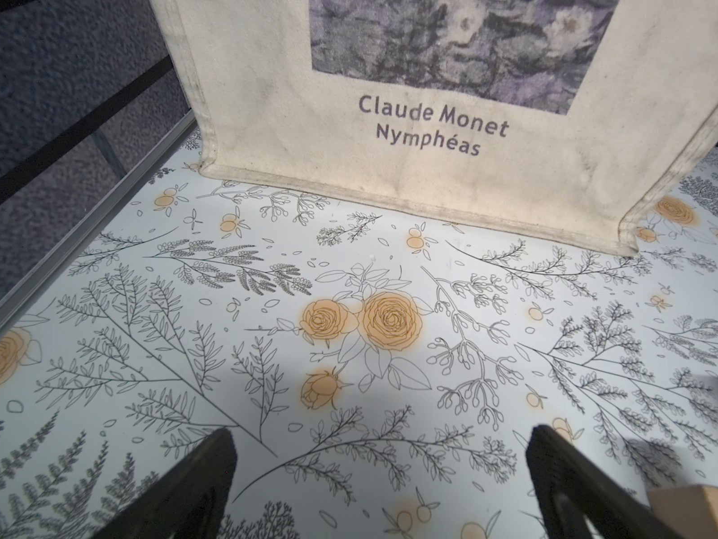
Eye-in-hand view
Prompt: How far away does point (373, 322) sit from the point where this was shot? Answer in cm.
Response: 18.8 cm

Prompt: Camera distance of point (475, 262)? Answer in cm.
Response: 21.8 cm

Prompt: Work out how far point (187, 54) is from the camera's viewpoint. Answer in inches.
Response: 8.2 in

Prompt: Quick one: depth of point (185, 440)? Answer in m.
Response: 0.150 m

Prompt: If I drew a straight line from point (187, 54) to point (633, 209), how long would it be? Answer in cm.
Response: 33.8 cm

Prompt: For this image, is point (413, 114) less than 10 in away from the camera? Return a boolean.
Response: true

